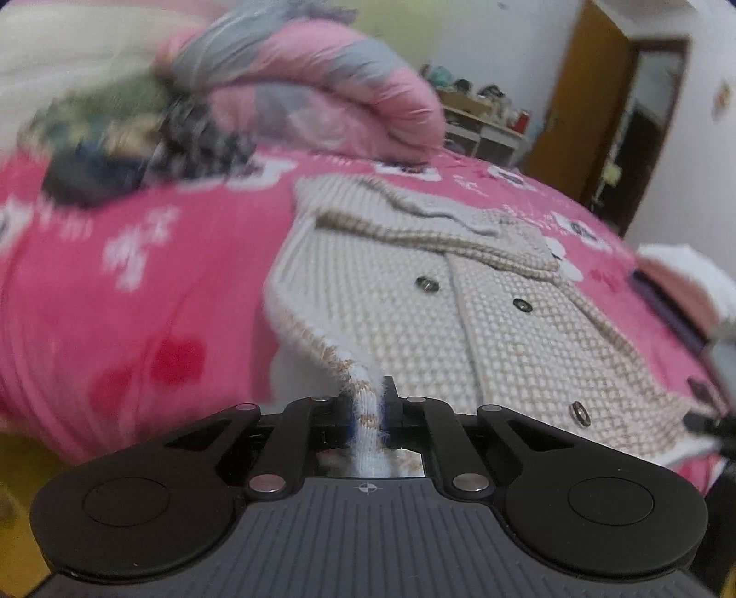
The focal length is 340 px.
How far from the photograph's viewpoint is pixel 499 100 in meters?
2.075

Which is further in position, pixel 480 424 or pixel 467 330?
pixel 467 330

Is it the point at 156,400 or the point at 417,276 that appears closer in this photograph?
the point at 156,400

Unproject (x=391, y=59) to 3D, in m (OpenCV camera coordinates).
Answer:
(0.056, -0.614, 0.714)

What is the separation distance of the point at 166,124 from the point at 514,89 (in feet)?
8.490

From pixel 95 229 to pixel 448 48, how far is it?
2630mm

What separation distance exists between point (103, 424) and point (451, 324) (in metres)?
0.328

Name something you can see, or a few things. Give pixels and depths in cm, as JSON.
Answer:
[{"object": "cream cardigan", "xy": [483, 294], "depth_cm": 38.6}, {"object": "rolled quilt", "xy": [321, 87], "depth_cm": 72.3}, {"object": "collar", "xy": [441, 229], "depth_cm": 47.5}, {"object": "pink blanket", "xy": [137, 294], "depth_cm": 26.7}]

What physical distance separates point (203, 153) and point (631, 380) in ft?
2.332

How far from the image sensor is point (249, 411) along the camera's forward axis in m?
0.091

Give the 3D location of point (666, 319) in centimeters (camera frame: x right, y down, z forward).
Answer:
(67.4, 3.7, 56.7)

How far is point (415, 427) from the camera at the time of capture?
97mm

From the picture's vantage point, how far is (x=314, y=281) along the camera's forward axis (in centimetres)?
34.1

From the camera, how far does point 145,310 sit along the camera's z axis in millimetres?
256

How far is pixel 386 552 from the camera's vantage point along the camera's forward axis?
0.045m

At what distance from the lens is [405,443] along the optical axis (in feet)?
0.326

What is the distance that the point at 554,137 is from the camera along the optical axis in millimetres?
2042

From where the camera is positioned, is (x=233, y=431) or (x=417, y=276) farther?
(x=417, y=276)
